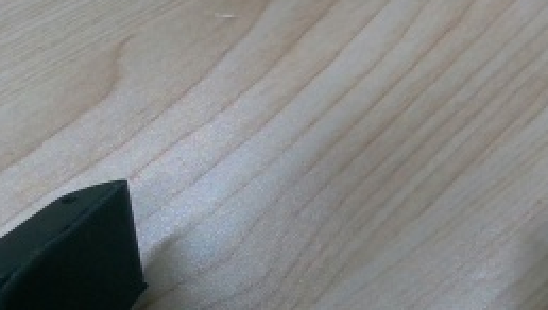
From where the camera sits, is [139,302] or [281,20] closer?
[139,302]

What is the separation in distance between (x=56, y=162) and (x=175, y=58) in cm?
3.9

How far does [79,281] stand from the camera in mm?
70

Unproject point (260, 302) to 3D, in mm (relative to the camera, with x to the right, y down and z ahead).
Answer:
(-3, 31, 94)

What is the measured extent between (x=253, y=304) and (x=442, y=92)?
0.07 metres

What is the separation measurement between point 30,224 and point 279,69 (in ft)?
0.23

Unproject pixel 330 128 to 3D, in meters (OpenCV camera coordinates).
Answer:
(0.014, -0.006, 0.112)

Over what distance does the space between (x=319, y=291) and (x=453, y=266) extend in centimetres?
2.9

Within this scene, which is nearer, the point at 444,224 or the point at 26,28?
the point at 444,224

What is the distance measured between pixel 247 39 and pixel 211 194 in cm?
4.6

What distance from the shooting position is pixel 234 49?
12.7 cm

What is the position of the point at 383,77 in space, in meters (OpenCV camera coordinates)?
(0.028, -0.020, 0.118)

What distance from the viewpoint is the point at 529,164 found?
0.337ft

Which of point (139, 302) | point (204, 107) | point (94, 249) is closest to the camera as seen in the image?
point (94, 249)

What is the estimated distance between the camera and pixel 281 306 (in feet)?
0.31

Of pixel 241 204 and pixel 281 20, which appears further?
pixel 281 20

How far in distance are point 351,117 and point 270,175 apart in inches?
0.97

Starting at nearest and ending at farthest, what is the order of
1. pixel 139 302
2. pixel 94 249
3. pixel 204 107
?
pixel 94 249 → pixel 139 302 → pixel 204 107

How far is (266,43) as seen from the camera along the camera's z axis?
0.13m

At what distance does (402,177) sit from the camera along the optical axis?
10.4 centimetres

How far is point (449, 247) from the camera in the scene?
9.5 cm

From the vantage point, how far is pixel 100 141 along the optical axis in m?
0.12

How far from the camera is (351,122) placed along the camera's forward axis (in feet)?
0.37
